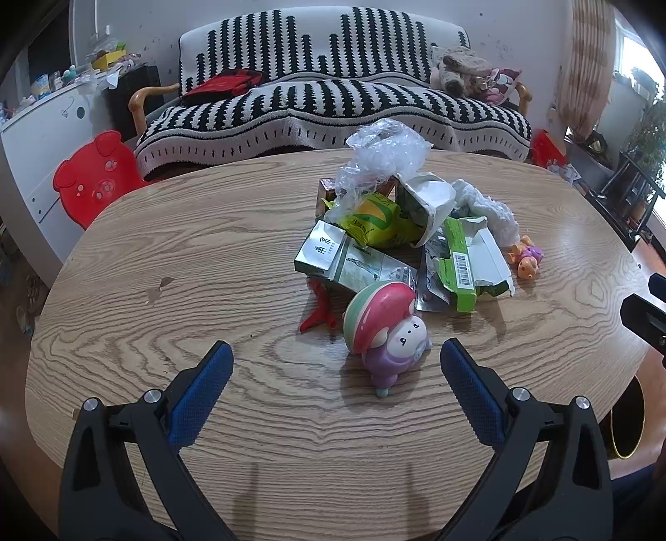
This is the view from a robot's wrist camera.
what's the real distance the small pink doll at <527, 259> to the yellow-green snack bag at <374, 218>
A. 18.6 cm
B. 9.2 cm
A
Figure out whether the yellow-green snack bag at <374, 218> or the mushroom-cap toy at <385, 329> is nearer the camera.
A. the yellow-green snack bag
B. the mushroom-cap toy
B
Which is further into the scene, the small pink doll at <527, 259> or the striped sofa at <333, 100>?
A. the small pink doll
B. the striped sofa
B
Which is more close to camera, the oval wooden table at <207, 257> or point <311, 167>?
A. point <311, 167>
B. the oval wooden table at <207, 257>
B
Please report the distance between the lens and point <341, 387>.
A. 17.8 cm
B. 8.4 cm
A
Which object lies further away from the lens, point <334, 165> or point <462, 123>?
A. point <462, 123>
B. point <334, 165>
A
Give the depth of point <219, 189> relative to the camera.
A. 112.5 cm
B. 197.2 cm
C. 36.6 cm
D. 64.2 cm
C
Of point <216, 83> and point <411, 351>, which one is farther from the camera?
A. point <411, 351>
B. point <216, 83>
B
